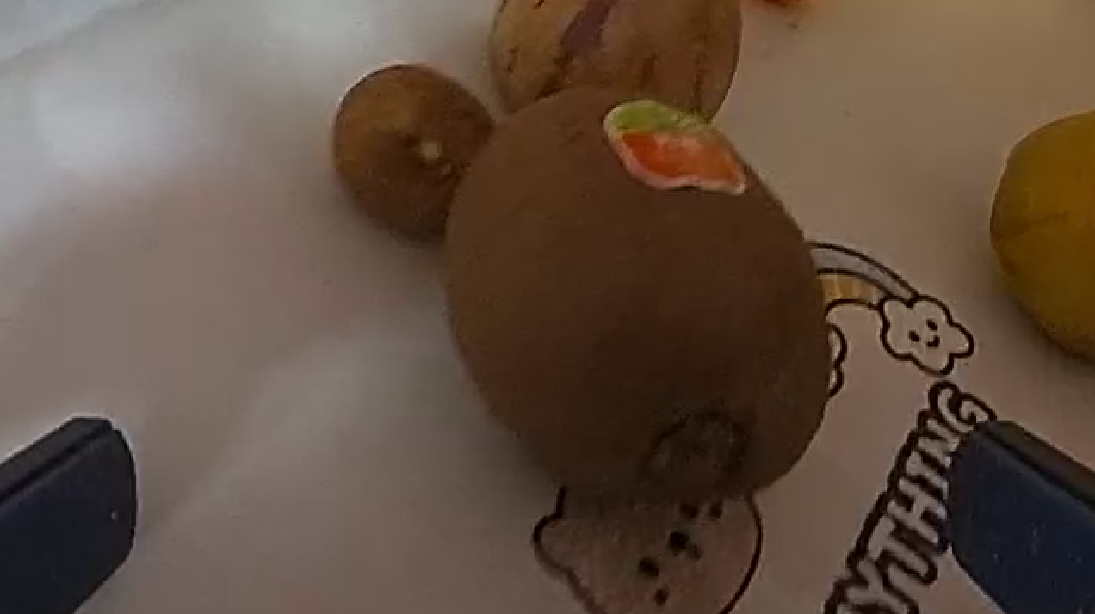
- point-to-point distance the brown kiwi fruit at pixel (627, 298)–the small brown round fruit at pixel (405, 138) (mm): 57
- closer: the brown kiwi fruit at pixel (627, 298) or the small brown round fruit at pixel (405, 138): brown kiwi fruit
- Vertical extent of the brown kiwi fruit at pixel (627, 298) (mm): 48
